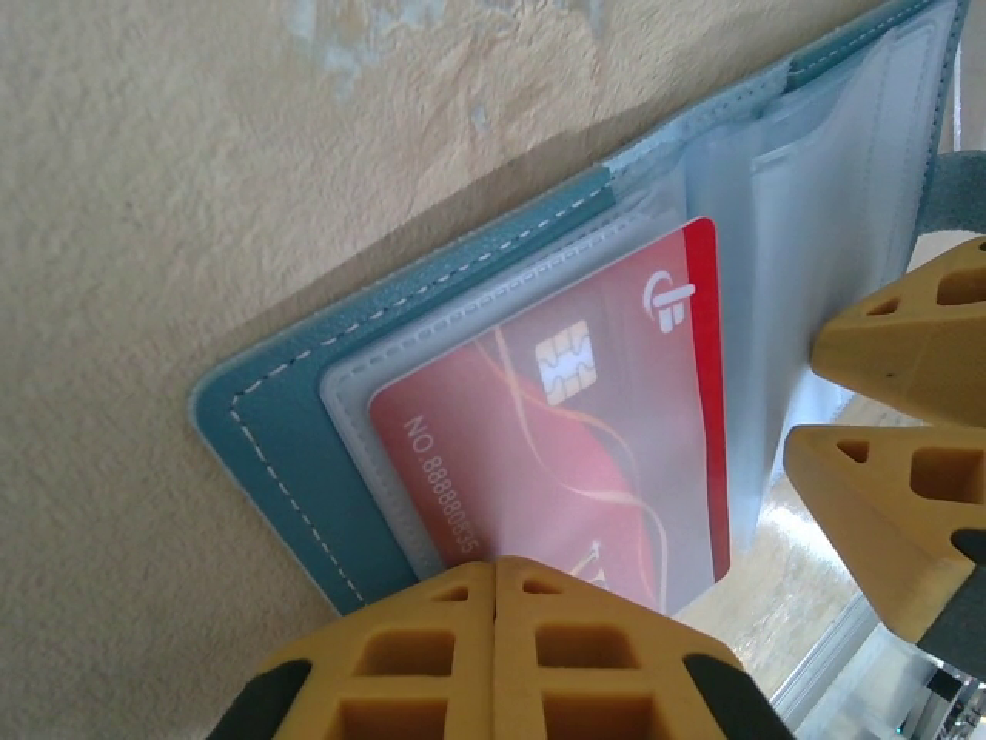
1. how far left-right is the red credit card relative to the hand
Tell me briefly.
About 0.010 metres right.
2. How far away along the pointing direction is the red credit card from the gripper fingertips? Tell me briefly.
0.006 metres.
